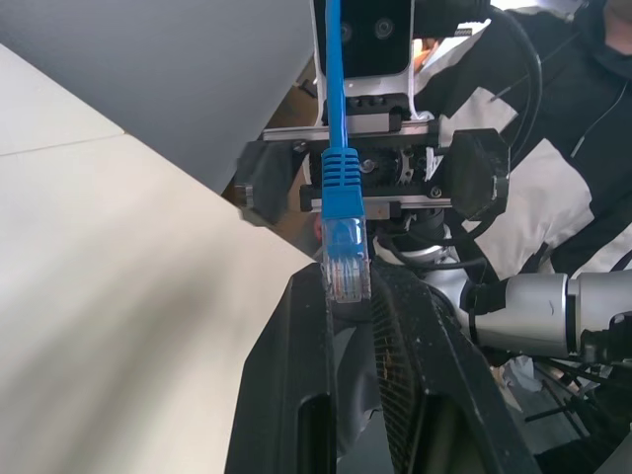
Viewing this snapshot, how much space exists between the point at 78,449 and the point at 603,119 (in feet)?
3.29

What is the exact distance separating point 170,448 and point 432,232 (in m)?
0.24

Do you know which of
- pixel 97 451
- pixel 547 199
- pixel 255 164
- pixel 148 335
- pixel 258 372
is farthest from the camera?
pixel 547 199

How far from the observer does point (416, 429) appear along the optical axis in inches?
2.40

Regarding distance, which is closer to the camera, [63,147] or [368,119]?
[368,119]

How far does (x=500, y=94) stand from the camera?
0.82m

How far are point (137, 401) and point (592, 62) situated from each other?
1.00m

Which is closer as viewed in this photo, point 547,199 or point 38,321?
point 38,321

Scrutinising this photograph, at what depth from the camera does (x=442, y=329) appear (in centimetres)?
6.8

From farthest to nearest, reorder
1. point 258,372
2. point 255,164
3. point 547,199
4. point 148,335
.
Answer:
point 547,199, point 148,335, point 255,164, point 258,372

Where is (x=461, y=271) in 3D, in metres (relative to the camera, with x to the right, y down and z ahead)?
(0.123, 0.028, 0.330)

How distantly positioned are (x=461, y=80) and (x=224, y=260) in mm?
688

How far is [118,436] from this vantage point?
248mm

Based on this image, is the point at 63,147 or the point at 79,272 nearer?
the point at 79,272

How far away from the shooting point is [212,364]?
348 mm

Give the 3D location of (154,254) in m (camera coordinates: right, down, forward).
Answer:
(-0.174, 0.017, 0.419)

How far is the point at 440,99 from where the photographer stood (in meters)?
0.89

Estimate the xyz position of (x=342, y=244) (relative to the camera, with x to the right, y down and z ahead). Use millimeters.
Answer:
(7, 1, 100)

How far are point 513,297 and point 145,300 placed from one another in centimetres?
31.9

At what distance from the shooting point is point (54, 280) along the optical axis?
1.038 feet

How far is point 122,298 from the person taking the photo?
1.135 ft

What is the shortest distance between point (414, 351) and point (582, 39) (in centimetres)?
101.1

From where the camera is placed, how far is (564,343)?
28.6cm
